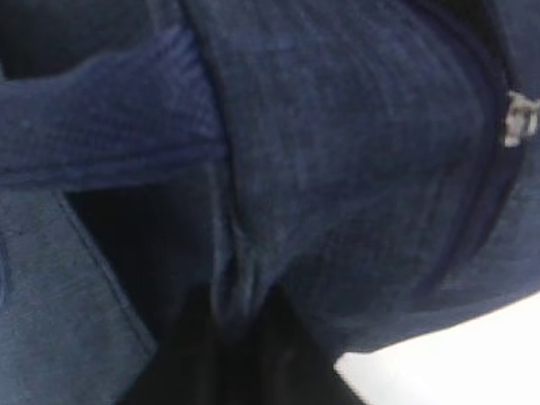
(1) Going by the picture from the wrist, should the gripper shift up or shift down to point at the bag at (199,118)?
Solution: Up
